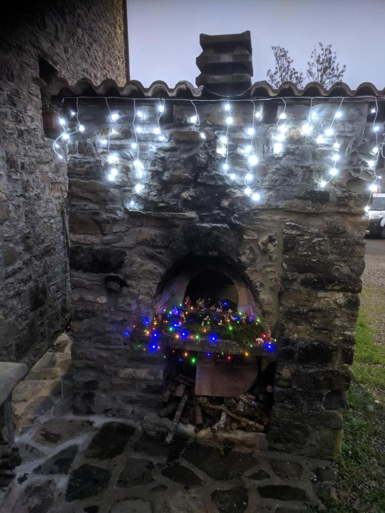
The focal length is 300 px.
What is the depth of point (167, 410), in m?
3.535
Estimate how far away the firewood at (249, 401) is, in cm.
350.8
